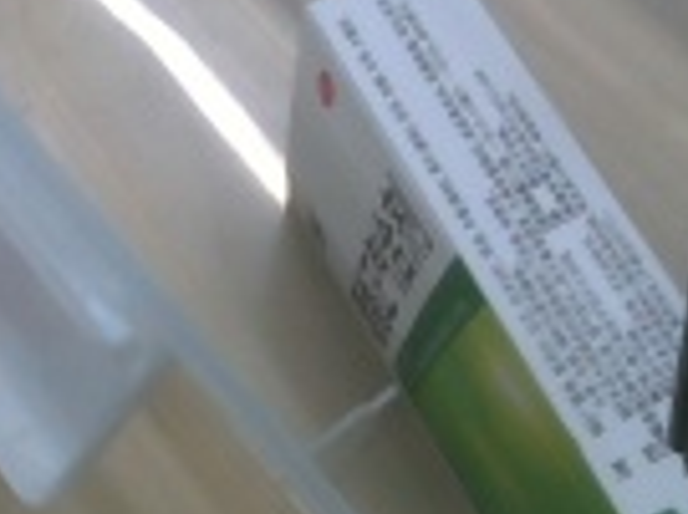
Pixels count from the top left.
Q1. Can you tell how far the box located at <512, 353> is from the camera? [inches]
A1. 7

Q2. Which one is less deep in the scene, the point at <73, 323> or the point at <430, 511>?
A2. point at <73, 323>

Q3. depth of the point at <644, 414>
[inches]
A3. 7

